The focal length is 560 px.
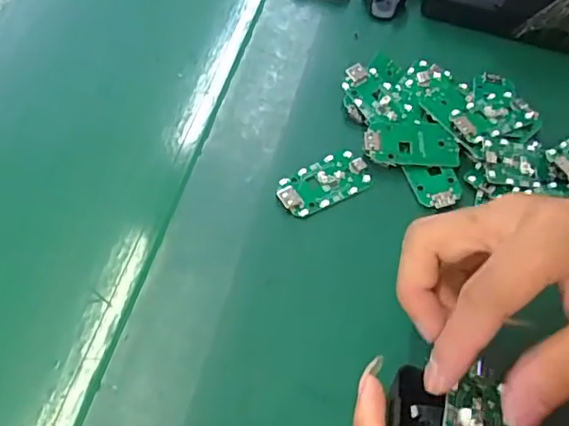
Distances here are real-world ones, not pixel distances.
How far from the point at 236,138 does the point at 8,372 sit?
0.32 meters

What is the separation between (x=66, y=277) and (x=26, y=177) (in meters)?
0.10

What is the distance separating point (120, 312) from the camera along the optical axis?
1.064 feet

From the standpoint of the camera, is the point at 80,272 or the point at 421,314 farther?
the point at 80,272

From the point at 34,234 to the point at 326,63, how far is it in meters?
0.31

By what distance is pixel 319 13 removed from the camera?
1.442 feet

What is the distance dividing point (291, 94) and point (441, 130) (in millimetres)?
107

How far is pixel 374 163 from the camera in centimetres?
37.0

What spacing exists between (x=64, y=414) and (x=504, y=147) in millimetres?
309

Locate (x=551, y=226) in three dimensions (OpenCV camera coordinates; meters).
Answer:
(0.106, 0.005, 0.228)

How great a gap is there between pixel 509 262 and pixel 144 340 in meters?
0.19

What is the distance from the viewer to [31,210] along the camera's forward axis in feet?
1.64

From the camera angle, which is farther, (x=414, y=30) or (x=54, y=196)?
(x=54, y=196)

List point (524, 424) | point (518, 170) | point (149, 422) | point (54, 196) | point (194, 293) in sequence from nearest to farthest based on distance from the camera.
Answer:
1. point (524, 424)
2. point (149, 422)
3. point (194, 293)
4. point (518, 170)
5. point (54, 196)

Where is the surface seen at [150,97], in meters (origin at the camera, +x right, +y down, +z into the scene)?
(-0.117, -0.101, 0.474)

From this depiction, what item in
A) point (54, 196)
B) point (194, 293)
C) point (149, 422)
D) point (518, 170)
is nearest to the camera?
point (149, 422)

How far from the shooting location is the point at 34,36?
443 millimetres

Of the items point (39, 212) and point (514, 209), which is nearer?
point (514, 209)

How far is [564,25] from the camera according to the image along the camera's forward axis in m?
0.42

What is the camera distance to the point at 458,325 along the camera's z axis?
0.23 meters

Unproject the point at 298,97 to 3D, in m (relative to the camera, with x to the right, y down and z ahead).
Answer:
(0.010, -0.083, 0.393)

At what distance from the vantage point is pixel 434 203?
1.190 feet

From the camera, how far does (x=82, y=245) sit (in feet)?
1.69
